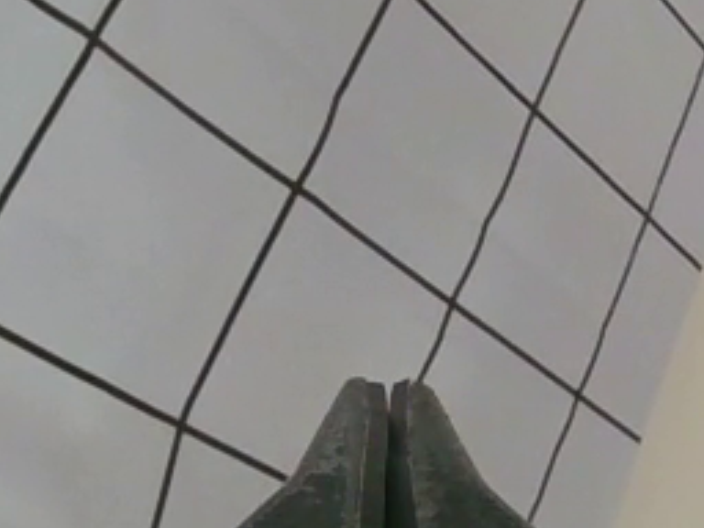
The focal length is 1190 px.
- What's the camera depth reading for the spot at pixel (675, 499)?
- 51.8 centimeters from the camera.
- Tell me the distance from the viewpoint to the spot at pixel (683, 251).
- 51.2 centimeters, roughly.
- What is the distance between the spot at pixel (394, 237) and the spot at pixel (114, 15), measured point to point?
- The distance is about 12.4 centimeters.
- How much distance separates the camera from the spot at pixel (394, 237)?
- Roughly 40.8 centimeters from the viewpoint.
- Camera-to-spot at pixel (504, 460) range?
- Its depth is about 44.9 centimeters.
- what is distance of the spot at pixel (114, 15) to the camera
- About 33.7 centimeters.
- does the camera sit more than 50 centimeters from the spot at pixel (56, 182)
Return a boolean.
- False
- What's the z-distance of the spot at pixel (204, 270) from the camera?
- The spot at pixel (204, 270) sits about 36.1 centimeters away.
